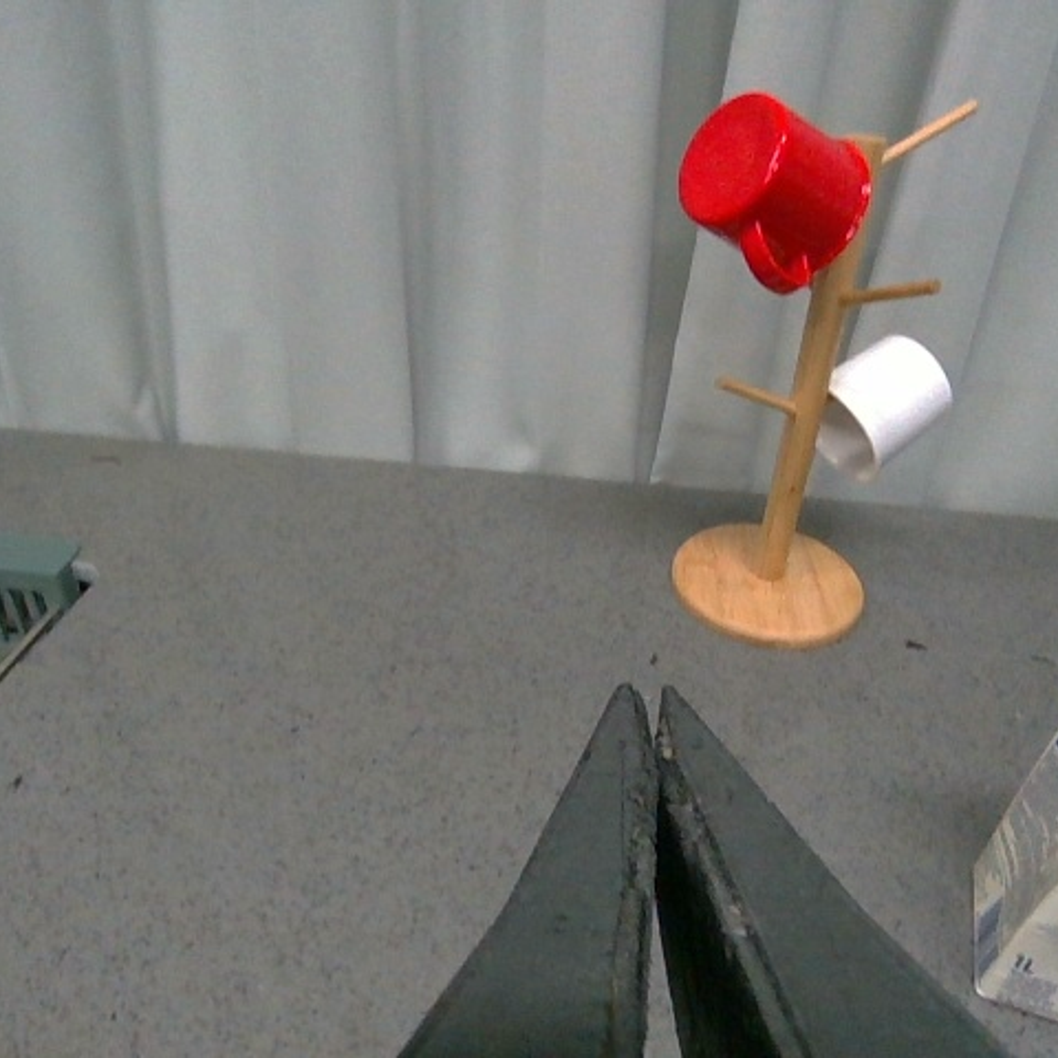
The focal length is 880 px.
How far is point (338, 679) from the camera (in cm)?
51.0
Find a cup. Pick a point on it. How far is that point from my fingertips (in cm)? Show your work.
Where the fingertips would meet: pixel (643, 701), depth: about 10.2 cm
Cup: pixel (783, 188), depth: about 40.7 cm
Forward = object depth - fingertip depth = 40.7 - 10.2 = 30.5 cm
Right of the fingertips: about 9.6 cm
Down from the fingertips: about -18.3 cm
Total distance = sqrt(forward^2 + right^2 + down^2) = sqrt(30.5^2 + 9.6^2 + (-18.3)^2) = 36.8 cm
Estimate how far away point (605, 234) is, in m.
0.62
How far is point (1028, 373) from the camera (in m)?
0.66
